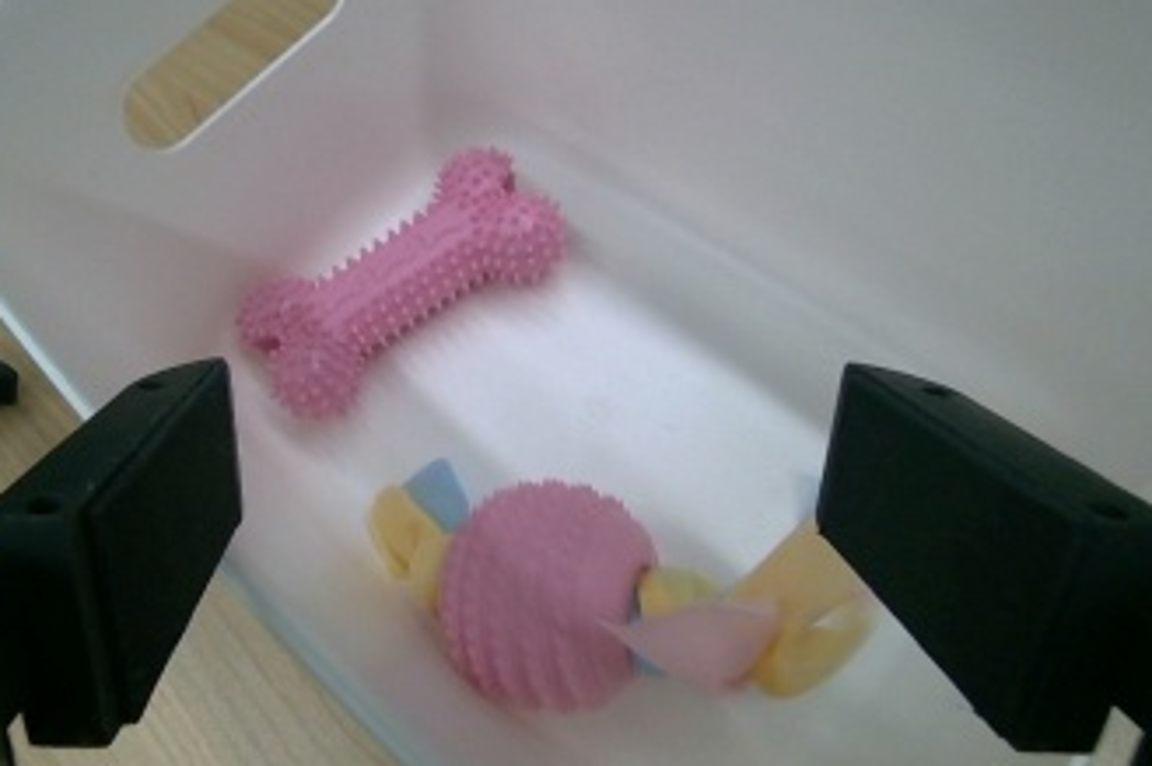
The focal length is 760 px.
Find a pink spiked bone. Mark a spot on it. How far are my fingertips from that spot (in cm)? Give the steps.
Where the fingertips would meet: pixel (528, 421), depth ≈ 11.2 cm
Pink spiked bone: pixel (488, 236), depth ≈ 25.9 cm
Forward = object depth − fingertip depth = 25.9 − 11.2 = 14.7 cm
Right of the fingertips ≈ -0.2 cm
Down from the fingertips ≈ -5.4 cm
Distance = √(forward² + right² + down²) = √(14.7² + (-0.2)² + (-5.4)²) = 15.7 cm
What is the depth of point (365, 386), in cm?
27.2
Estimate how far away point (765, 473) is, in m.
0.24
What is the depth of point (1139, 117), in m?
0.15
